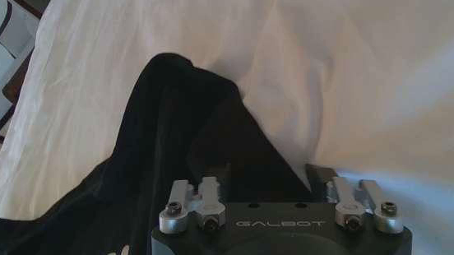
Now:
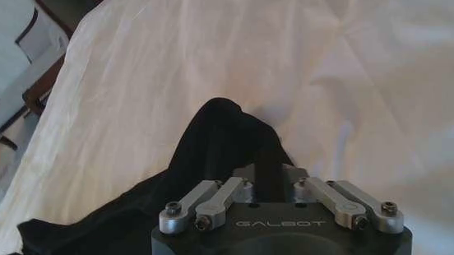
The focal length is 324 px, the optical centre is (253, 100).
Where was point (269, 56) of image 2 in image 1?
[226, 0]
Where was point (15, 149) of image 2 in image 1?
hidden
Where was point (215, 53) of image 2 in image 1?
[171, 9]
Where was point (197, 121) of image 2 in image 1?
[142, 85]
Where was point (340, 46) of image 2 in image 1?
out of view
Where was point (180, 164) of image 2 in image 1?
[129, 138]
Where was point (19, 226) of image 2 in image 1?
out of view
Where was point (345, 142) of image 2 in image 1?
[314, 86]
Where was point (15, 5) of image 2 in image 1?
out of view
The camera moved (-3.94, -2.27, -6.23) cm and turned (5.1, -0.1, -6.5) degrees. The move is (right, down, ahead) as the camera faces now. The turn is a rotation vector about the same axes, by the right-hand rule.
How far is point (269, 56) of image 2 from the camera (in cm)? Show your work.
In image 1: (226, 0)
Lens distortion: small
Corrected for the turn = (226, 0) rotated by (-5.1, 0.1, 6.5) degrees = (237, 28)
Disparity in x = 237 − 269 = -32 px
Pixels from centre = 237 − 253 = -16 px
Depth = (focal length × move right − pixels from centre × move ahead) ÷ disparity = (324 × (-3.94) − (-16) × (-6.23)) ÷ (-32) = (-1276.56 − 99.68) ÷ (-32) = -1376.24 ÷ (-32) = 43.0 cm
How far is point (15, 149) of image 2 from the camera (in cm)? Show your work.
In image 1: hidden, so can't triangulate
Estimated depth ≈ 343.3 cm
